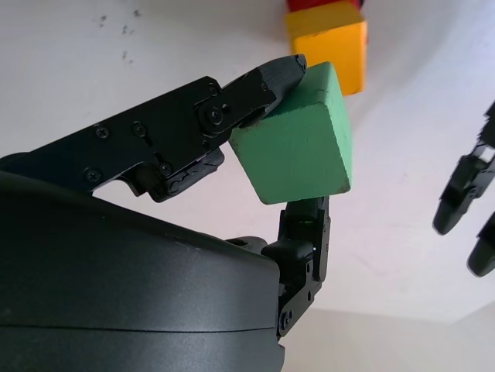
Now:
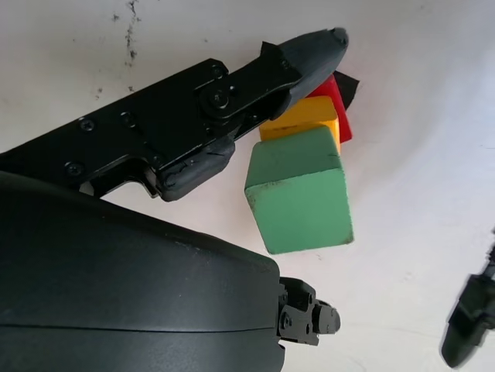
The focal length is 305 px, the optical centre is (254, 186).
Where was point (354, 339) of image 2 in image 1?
[357, 239]
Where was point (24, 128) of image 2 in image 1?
[26, 67]
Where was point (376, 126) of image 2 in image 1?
[384, 32]
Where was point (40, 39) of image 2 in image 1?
out of view
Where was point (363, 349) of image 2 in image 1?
[365, 246]
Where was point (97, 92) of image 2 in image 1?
[101, 19]
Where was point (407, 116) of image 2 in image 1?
[414, 19]
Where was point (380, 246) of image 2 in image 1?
[383, 152]
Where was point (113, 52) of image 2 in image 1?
out of view
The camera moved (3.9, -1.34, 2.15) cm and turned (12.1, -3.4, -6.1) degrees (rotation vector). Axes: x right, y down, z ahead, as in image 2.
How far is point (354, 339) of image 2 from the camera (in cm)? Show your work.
Same point in image 1: (357, 239)
Lens distortion: small
Corrected for the turn = (357, 239) rotated by (-12.1, 3.4, 6.1) degrees = (375, 324)
Shift in x = 375 - 354 = 21 px
Pixels from centre = 375 - 254 = 121 px
Depth = (focal length · move right - pixels from centre · move ahead) / shift = (305 · 3.9 - 121 · 2.15) / 21 = (1189.5 - 260.15) / 21 = 929.35 / 21 = 44.3 cm
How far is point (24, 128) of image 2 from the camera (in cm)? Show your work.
Same point in image 1: (26, 67)
Lens distortion: small
Corrected for the turn = (26, 67) rotated by (-12.1, 3.4, 6.1) degrees = (75, 120)
Shift in x = 75 - 24 = 51 px
Pixels from centre = 75 - 254 = -179 px
Depth = (focal length · move right - pixels from centre · move ahead) / shift = (305 · 3.9 - (-179) · 2.15) / 51 = (1189.5 - (-384.85)) / 51 = 1574.35 / 51 = 30.9 cm
